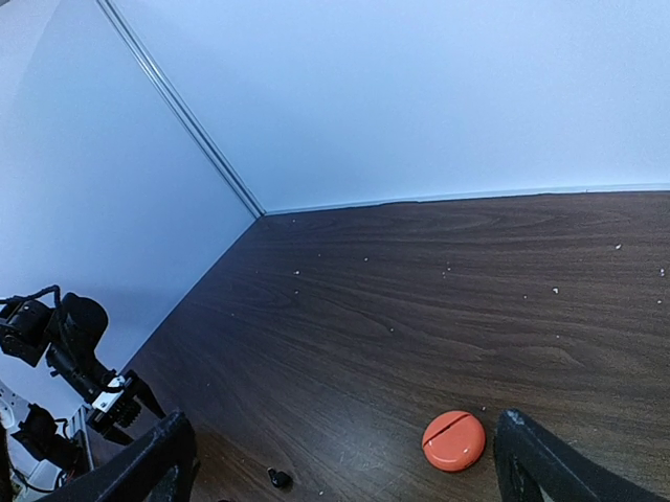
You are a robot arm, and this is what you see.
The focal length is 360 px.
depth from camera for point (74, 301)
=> I'd say 13.9 in.
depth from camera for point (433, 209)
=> I'd say 20.8 in.
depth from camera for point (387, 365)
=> I'd say 13.9 in.
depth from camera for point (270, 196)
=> I'd say 35.3 in.
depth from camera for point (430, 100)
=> I'd say 17.8 in.
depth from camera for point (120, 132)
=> I'd say 28.7 in.
